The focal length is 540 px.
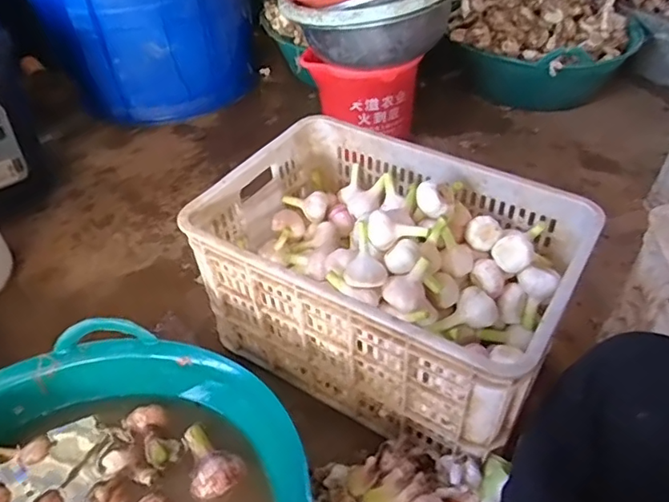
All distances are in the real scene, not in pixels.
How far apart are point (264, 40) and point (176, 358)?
1.252 meters

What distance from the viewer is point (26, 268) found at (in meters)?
1.170

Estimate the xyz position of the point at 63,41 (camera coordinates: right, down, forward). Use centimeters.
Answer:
(-69.1, -53.6, 141.4)

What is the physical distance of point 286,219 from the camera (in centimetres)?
96.6

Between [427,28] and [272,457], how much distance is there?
877mm

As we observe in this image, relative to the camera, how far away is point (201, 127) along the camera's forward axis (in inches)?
59.91

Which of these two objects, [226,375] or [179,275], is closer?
[226,375]

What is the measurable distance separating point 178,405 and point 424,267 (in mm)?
409

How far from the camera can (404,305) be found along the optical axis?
76.6 centimetres

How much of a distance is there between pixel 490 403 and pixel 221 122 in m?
1.156

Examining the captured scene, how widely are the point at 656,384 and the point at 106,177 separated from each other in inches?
51.03

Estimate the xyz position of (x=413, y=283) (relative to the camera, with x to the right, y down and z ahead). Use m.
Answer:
(0.115, 0.047, 0.781)

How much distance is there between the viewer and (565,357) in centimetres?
95.1

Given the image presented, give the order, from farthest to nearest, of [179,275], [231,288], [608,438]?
[179,275], [231,288], [608,438]

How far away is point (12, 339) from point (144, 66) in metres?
0.743

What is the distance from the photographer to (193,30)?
1414 mm

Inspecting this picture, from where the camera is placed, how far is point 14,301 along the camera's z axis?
111.4 cm

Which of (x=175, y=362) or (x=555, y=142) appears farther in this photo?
(x=555, y=142)

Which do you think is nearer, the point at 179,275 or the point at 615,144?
the point at 179,275

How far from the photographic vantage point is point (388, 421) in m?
0.809

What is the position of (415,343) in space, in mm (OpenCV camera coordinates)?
(95, 108, 630)

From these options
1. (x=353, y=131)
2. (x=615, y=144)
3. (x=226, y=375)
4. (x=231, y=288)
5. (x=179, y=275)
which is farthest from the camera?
(x=615, y=144)

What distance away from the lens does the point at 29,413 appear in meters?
0.784
